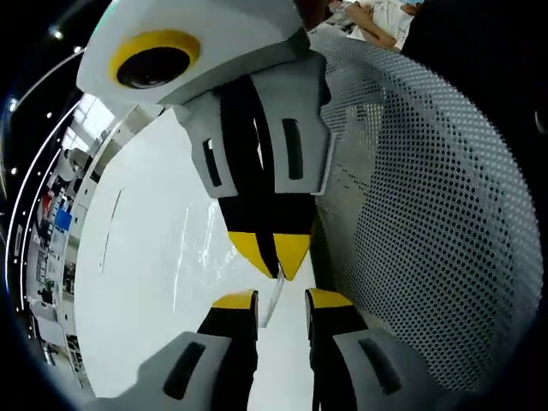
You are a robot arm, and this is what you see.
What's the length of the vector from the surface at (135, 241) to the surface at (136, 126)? about 348.7 cm
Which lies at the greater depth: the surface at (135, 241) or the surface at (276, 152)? the surface at (135, 241)
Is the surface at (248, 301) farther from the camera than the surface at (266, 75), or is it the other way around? the surface at (248, 301)
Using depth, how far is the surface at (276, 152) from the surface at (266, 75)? about 3.6 cm
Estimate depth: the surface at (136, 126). about 234.8 cm
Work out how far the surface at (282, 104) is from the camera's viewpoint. about 6.8 cm
